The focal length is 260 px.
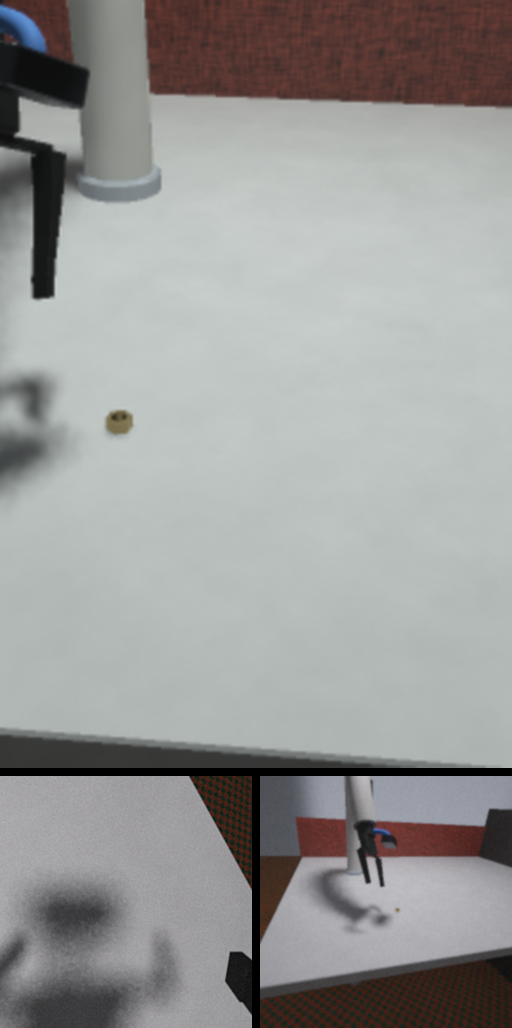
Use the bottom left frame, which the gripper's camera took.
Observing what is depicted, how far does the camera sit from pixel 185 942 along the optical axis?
0.266 meters

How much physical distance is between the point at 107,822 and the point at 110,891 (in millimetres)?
65

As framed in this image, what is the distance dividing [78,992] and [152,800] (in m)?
0.199

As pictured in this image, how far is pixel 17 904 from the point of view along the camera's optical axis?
0.197 metres

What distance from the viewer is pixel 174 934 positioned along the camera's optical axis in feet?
0.855

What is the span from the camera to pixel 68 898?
0.216 m

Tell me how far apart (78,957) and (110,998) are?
4.7 cm

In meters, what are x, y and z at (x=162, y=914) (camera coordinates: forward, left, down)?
(0.257, -0.036, 0.013)

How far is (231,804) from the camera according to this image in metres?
1.476

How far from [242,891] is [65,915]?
0.705 feet

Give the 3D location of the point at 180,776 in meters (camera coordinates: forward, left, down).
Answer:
(0.284, -0.061, -0.139)

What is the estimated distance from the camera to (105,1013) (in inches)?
8.70

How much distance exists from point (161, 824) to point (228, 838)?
4.324 ft

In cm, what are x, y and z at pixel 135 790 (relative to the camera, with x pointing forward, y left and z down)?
(25.6, -0.9, -11.2)

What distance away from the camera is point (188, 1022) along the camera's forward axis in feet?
0.846

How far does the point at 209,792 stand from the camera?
1407 millimetres

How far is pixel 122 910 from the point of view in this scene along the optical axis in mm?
237
